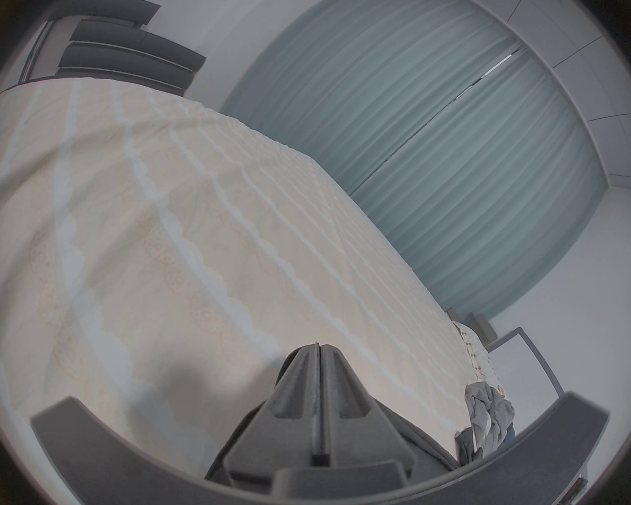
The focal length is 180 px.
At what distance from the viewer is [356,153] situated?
1.263 m

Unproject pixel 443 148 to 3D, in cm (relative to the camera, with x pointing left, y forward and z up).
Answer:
(-93.4, 103.1, 76.7)

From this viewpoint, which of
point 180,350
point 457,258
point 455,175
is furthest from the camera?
point 457,258

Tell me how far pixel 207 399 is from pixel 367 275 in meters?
0.320

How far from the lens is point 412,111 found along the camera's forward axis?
1027mm

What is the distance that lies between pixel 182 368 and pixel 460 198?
1.614 meters

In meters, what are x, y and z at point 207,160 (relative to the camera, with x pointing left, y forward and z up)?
(0.146, 0.207, 0.125)

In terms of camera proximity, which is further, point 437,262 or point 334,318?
point 437,262

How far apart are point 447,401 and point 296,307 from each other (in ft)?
1.251

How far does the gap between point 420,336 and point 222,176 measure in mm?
482

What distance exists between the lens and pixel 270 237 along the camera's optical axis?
202 millimetres

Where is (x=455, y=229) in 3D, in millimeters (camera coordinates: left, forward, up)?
(-1085, 1167, 182)

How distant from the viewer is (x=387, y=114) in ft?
3.605

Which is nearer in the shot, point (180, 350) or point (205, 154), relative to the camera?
point (180, 350)

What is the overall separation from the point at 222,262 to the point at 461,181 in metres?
1.571

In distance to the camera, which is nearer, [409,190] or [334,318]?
[334,318]

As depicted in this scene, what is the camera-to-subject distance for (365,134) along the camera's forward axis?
47.27 inches

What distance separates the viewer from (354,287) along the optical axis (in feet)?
0.886

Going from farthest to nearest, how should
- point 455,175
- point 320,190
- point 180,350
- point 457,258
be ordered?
point 457,258, point 455,175, point 320,190, point 180,350

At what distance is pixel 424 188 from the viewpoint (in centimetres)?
116.9

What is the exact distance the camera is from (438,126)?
0.991 m

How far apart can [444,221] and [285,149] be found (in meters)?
1.236

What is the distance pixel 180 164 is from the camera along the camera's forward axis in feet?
0.533
